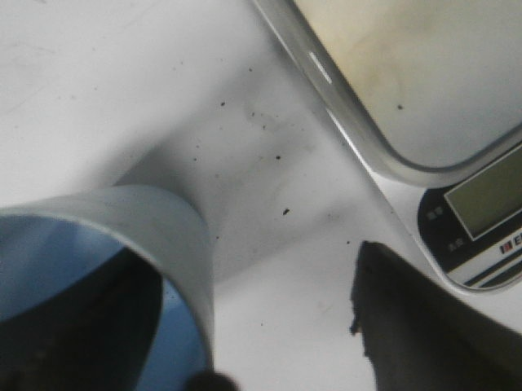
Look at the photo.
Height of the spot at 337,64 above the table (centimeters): 3.5
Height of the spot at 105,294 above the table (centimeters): 8.0
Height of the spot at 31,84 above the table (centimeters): 0.0
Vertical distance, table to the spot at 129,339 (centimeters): 6.9
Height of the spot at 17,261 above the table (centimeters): 4.1
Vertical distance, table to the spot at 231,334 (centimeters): 0.0
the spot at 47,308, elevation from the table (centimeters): 8.8
